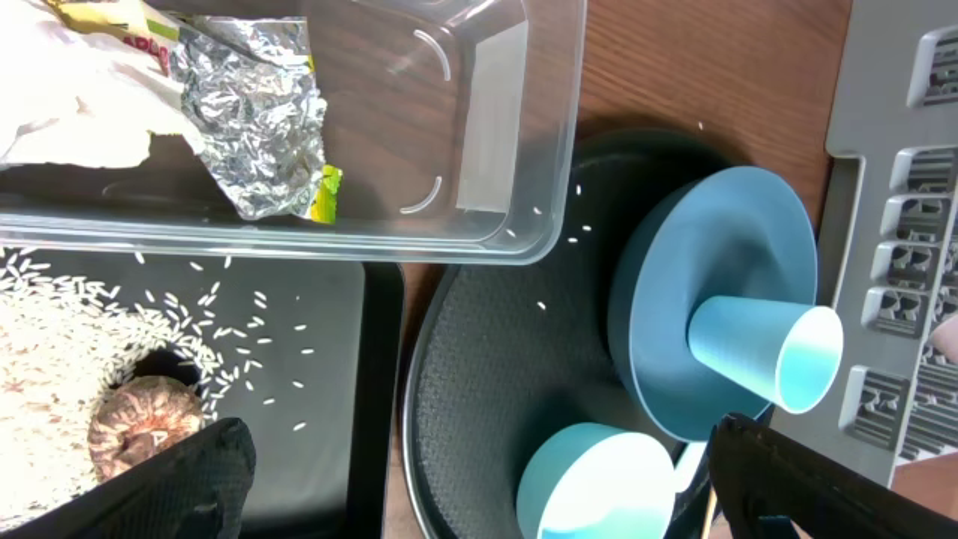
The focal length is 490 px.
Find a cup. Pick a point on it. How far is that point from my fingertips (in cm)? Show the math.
Where the fingertips would meet: pixel (477, 442), depth ~ 9.5 cm
Cup: pixel (770, 343), depth ~ 32.4 cm
Forward = object depth - fingertip depth = 32.4 - 9.5 = 22.9 cm
Right of the fingertips ~ 19.4 cm
Down from the fingertips ~ 1.5 cm
Distance = sqrt(forward**2 + right**2 + down**2) = sqrt(22.9**2 + 19.4**2 + 1.5**2) = 30.1 cm
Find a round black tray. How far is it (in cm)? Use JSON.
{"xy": [514, 379], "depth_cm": 32.7}
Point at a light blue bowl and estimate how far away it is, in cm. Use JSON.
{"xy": [723, 240], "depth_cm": 39.5}
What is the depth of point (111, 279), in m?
0.215
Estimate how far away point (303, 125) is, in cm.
22.8
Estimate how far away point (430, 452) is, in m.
0.304
